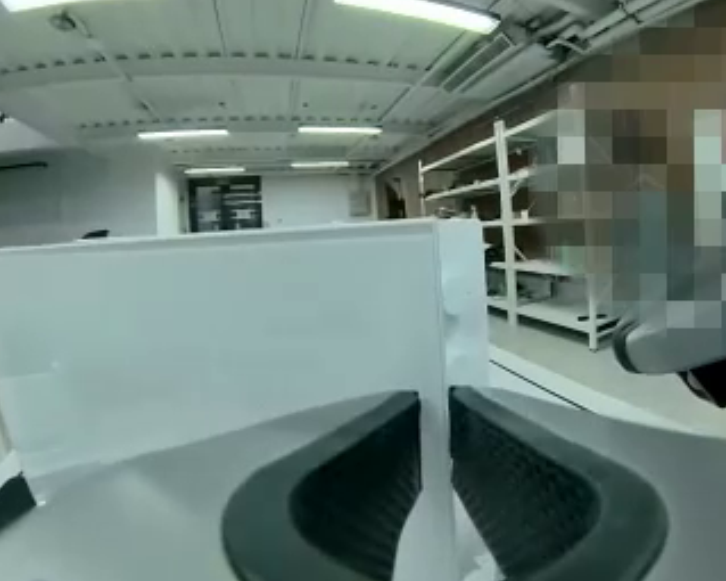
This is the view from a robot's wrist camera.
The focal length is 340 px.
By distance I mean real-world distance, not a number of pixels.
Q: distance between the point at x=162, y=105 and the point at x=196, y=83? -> about 0.81 meters
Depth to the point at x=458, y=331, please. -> about 0.33 meters
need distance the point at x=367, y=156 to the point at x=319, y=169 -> about 0.68 meters
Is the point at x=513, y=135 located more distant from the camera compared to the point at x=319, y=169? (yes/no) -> no
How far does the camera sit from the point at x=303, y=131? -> about 4.15 meters
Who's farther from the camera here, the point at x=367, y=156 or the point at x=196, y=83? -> the point at x=367, y=156
